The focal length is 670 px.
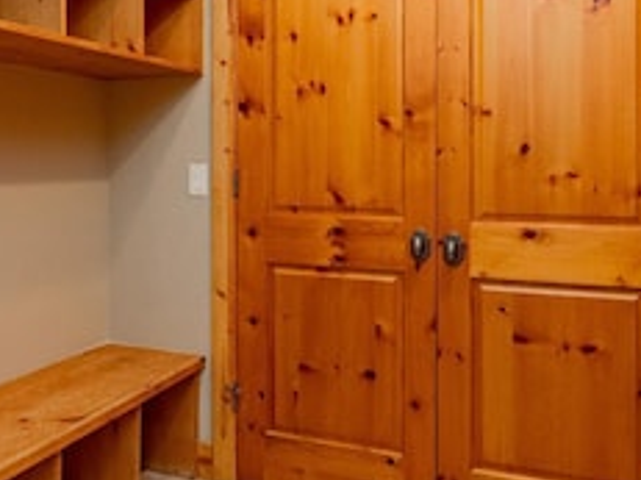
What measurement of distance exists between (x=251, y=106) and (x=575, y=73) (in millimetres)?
1105

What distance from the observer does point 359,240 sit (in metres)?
2.44

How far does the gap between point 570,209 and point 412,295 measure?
22.8 inches

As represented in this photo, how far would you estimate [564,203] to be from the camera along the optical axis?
2241 mm

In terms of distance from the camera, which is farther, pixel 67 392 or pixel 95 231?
pixel 95 231

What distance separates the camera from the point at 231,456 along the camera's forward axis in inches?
104

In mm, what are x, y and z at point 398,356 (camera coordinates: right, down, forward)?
(249, 386, 2458)

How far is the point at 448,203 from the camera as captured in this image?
2331 millimetres

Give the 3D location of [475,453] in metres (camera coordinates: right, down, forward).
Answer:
(0.49, 0.68, 2.40)

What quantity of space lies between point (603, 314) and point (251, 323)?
1191mm

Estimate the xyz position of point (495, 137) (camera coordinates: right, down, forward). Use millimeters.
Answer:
(555, -353, 2264)

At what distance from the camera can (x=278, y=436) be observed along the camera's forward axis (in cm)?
260

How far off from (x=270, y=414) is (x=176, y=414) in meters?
0.39

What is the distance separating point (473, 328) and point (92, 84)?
1.69m

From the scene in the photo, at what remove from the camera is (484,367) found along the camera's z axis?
2.37m

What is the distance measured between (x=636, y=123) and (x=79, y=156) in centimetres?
193

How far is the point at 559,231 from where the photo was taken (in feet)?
7.38

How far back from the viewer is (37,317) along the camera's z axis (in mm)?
2337

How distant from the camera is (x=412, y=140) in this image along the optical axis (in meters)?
2.33
